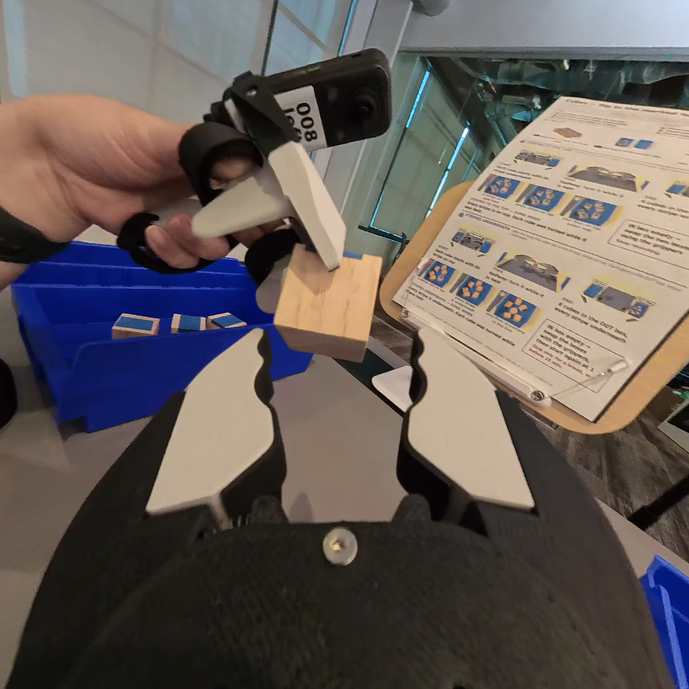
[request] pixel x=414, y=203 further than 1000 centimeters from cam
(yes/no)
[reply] No
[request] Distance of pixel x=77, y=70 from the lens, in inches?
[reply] About 69.2 inches.
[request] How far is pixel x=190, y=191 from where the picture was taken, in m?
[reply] That's 0.175 meters.
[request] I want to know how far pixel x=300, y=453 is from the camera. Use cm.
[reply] Approximately 31.4 centimeters.
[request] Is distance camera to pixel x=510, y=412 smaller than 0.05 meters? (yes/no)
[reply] No
